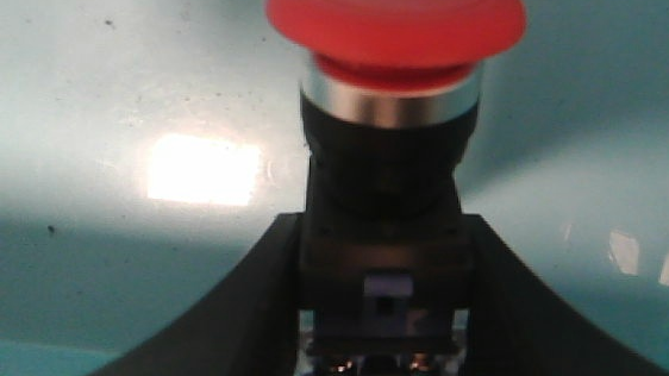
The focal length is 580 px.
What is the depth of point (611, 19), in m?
0.141
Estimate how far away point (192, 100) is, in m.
0.148
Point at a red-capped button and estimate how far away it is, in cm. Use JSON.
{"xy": [379, 10], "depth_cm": 8.3}
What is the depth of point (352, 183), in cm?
9.4
